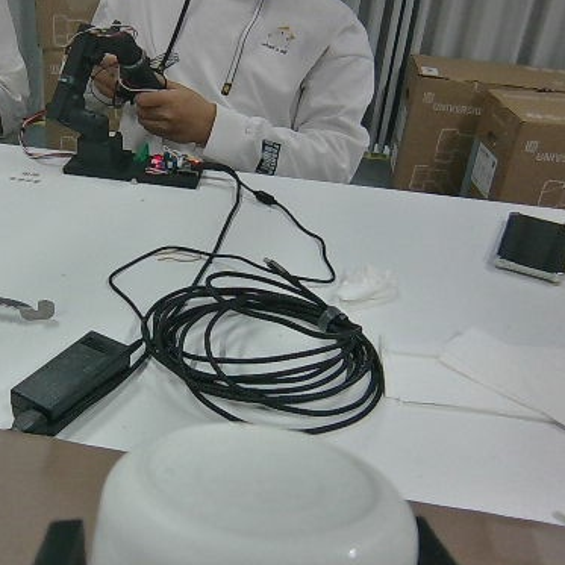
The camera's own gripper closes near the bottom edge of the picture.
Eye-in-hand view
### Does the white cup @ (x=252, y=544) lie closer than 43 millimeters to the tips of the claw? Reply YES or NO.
NO

